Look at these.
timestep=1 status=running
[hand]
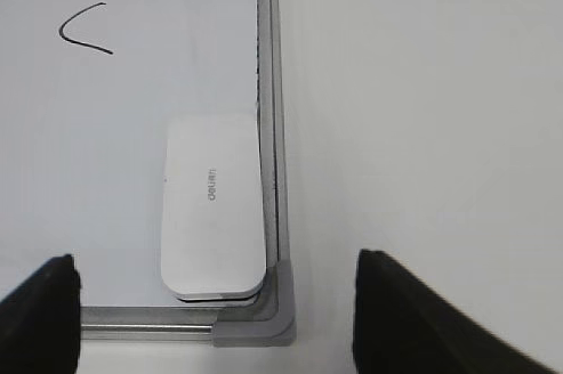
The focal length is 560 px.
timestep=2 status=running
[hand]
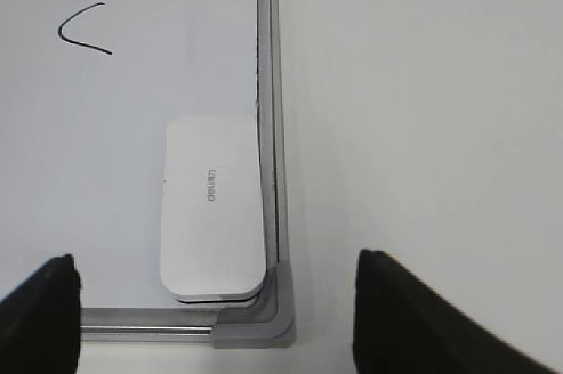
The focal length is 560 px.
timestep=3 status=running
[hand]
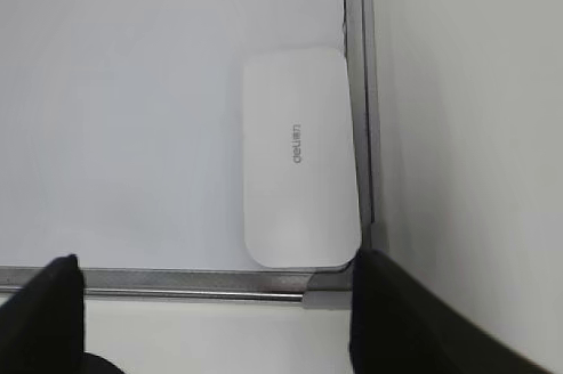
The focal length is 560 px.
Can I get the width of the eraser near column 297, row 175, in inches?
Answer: 2.5in
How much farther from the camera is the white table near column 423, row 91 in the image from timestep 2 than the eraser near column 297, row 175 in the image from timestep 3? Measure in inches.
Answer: 4.4in
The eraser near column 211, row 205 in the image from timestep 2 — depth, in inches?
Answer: 13.8in
